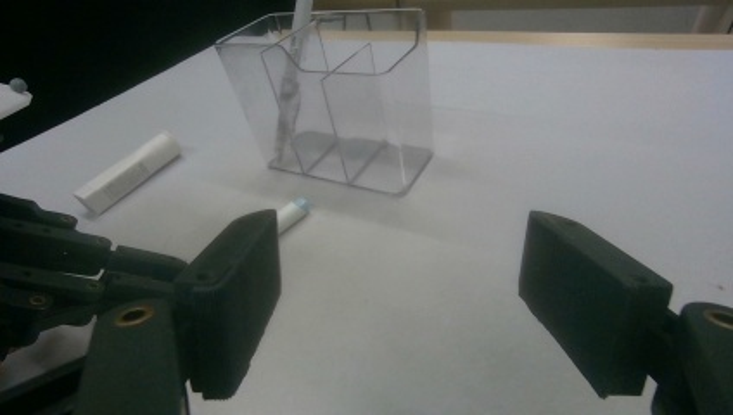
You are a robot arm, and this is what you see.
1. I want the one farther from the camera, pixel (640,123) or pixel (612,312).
Pixel (640,123)
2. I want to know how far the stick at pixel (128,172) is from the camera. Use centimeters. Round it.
31 centimeters
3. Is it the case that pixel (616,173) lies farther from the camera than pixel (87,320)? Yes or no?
Yes
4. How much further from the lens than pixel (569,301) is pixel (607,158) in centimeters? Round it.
17 centimeters
